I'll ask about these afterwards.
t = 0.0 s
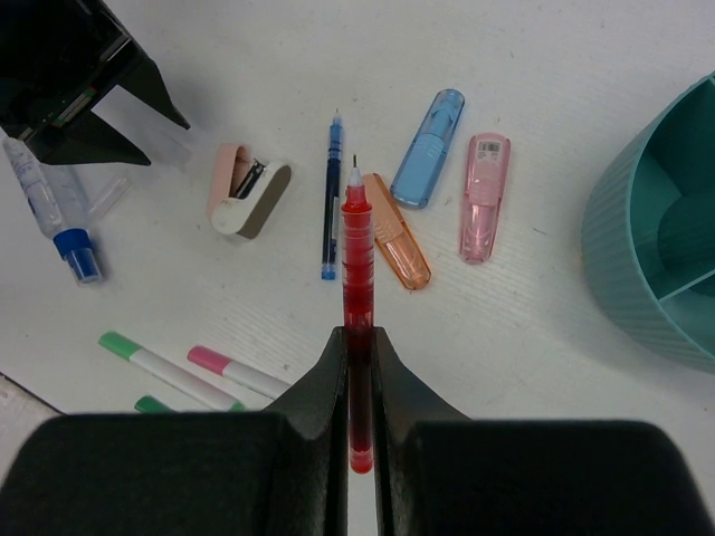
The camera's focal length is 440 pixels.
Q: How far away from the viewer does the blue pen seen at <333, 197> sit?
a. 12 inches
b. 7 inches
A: a
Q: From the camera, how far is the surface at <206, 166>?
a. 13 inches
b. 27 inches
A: a
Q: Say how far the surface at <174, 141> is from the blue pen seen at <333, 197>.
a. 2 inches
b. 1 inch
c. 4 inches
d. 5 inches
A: d
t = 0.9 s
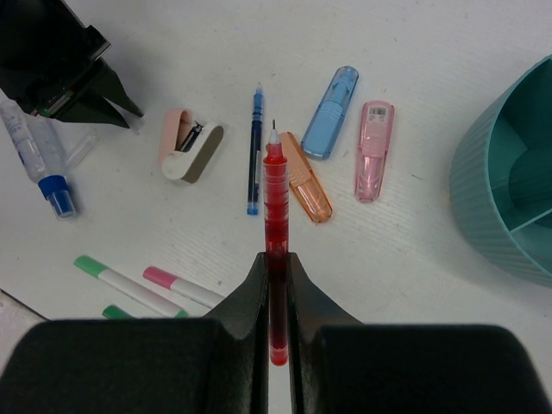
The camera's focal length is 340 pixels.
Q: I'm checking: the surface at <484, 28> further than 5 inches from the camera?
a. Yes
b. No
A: a
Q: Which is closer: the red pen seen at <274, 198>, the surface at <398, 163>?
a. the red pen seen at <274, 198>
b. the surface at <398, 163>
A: a
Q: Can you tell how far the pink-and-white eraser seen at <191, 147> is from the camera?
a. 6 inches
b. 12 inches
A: b
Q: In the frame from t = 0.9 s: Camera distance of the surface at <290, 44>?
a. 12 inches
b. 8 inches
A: a
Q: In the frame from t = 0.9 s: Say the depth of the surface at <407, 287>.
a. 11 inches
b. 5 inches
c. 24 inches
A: a
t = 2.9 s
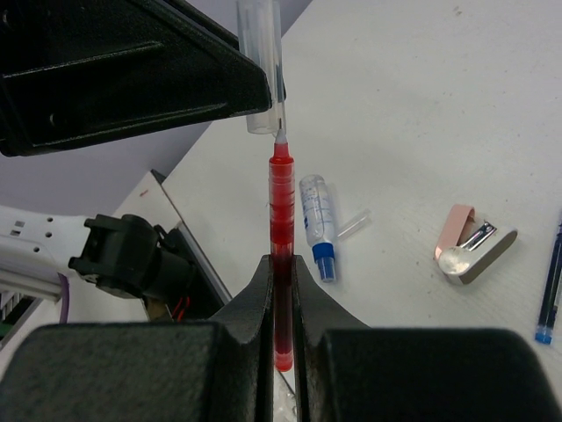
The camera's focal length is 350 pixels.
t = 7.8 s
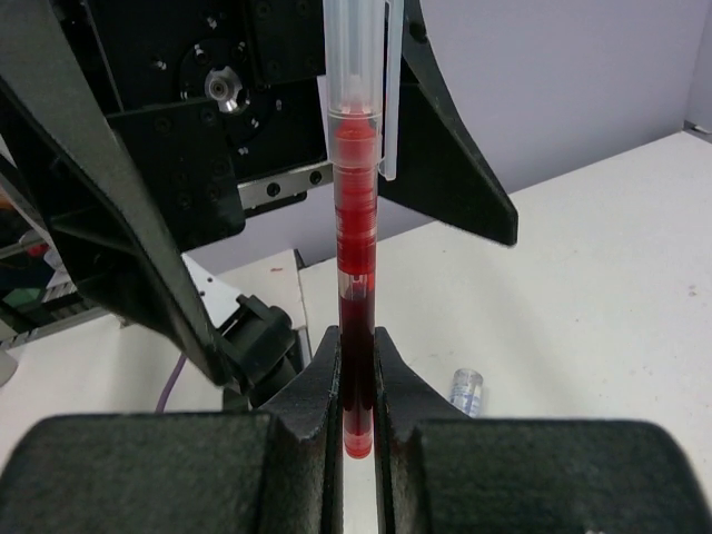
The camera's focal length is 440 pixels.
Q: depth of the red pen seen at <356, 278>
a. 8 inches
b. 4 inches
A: b
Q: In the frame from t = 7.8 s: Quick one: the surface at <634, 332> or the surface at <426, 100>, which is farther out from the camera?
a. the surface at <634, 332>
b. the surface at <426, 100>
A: a
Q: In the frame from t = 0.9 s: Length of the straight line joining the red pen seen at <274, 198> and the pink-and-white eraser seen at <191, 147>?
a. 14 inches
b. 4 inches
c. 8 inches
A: c
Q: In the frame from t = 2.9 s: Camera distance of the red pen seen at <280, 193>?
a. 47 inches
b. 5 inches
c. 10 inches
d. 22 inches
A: b
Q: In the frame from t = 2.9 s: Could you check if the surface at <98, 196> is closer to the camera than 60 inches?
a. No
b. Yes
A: b
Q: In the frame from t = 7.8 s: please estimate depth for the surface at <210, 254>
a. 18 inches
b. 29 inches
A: b
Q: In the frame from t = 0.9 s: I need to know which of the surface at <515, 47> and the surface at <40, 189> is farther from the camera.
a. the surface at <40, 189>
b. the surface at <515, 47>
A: a
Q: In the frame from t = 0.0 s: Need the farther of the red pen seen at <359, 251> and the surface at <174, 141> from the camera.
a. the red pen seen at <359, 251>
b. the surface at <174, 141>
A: b
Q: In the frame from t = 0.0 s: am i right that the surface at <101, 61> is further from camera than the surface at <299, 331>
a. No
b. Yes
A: a
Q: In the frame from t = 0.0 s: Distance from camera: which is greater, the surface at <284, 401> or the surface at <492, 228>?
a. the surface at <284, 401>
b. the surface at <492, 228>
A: b
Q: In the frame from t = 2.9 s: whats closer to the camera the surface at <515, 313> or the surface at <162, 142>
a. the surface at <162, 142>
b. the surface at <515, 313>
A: b
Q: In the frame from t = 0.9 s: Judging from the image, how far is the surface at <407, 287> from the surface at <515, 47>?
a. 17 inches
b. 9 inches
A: b
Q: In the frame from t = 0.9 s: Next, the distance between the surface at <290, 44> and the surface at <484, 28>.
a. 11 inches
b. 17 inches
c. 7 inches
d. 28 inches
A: c
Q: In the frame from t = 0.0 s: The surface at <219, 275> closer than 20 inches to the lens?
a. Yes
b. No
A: a
